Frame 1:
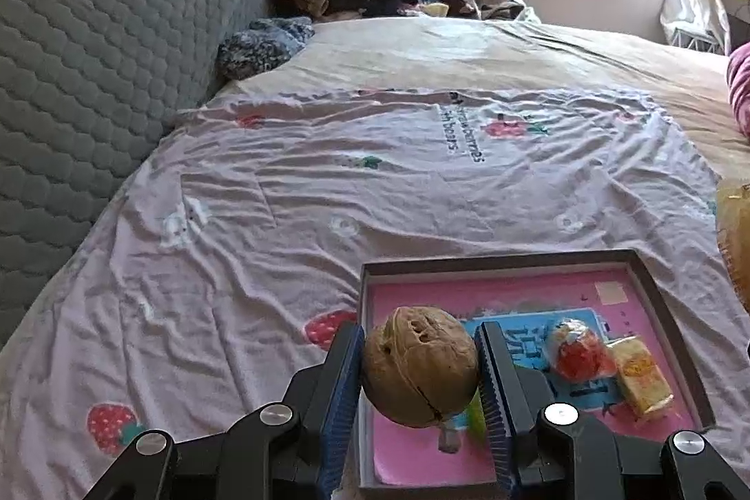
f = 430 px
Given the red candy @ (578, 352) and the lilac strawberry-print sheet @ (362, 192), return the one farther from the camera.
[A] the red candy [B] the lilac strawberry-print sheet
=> B
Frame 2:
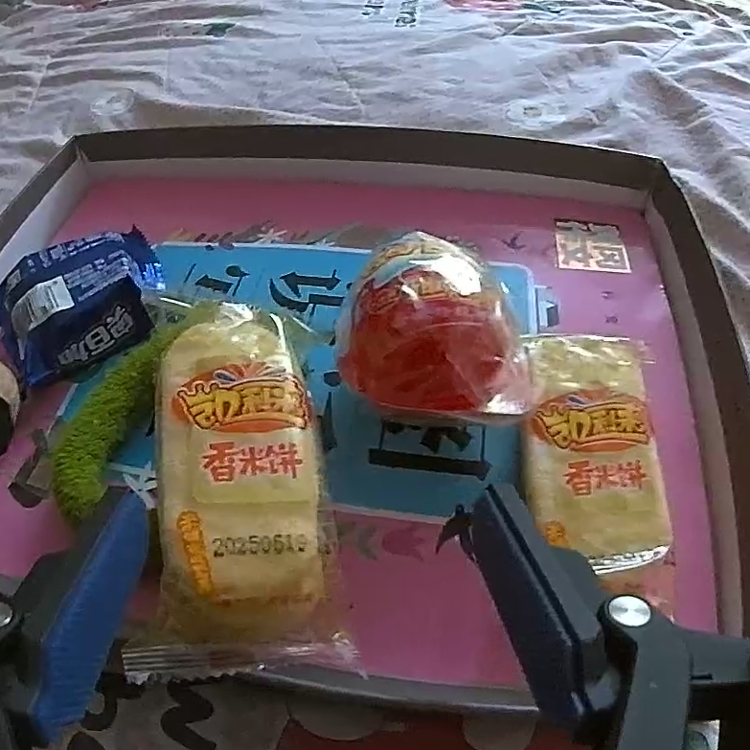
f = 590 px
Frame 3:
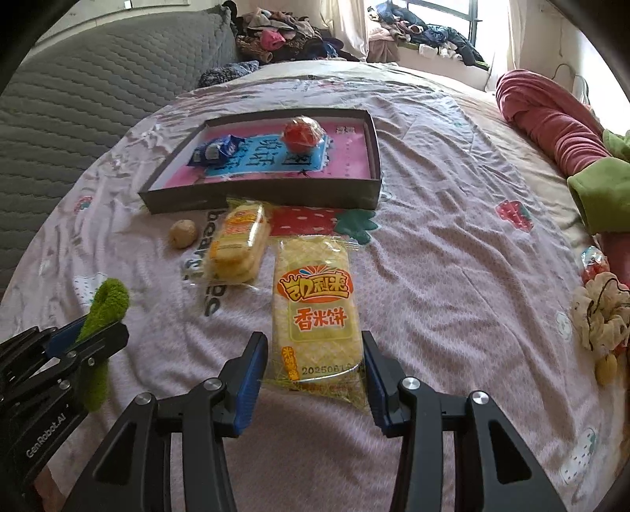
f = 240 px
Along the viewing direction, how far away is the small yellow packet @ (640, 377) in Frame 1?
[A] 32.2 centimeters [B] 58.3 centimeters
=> A
